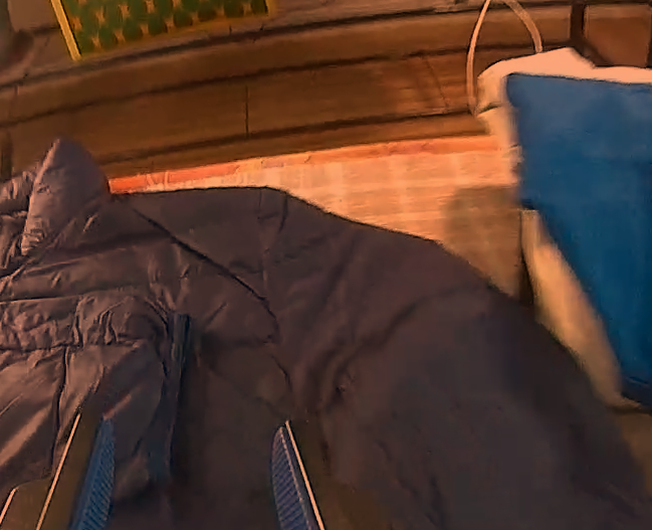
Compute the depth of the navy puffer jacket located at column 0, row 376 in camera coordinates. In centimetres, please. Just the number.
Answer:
31.8
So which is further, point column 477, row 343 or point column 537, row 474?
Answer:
point column 477, row 343
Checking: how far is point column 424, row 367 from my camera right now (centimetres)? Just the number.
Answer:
31.9
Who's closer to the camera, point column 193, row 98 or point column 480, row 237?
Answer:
point column 480, row 237
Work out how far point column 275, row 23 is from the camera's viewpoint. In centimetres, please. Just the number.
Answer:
92.6
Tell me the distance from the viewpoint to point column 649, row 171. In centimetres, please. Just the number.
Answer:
31.5
